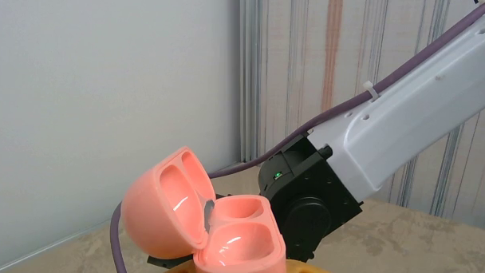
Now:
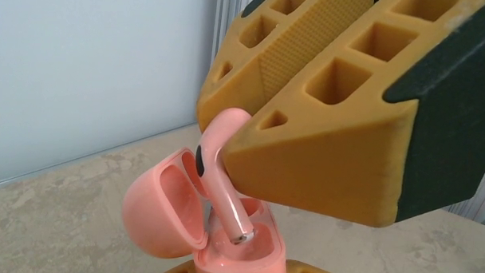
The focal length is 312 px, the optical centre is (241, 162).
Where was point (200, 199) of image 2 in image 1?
moved
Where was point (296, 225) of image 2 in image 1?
[327, 255]
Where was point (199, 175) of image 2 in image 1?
moved
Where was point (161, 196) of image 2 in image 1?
moved
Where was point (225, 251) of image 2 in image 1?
moved
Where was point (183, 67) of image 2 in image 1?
[216, 117]
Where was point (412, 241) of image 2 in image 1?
[444, 263]
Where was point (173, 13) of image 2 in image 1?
[203, 73]
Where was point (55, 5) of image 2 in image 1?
[109, 87]
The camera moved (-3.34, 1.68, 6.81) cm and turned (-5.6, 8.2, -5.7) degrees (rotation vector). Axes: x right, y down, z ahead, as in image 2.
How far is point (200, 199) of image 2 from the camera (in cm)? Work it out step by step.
Match in image 1: it moved, so can't triangulate
Depth by eye ~ 8.7 cm
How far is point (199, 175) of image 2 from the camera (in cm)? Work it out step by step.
Match in image 1: it moved, so can't triangulate
Depth by eye ~ 7.4 cm
